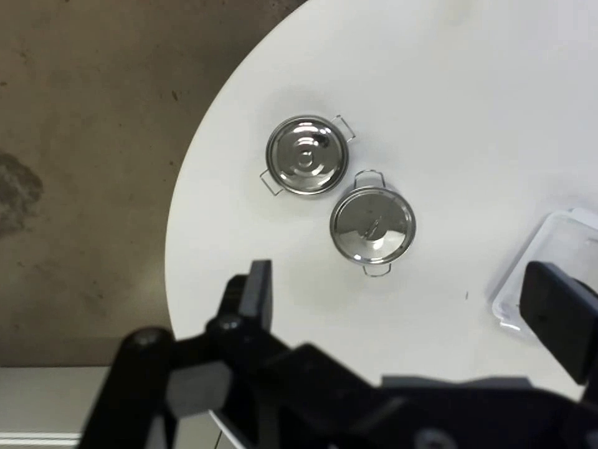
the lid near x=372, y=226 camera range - 53.2cm
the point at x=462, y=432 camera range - 8.2cm
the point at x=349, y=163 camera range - 58.5cm
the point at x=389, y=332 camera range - 64.6cm
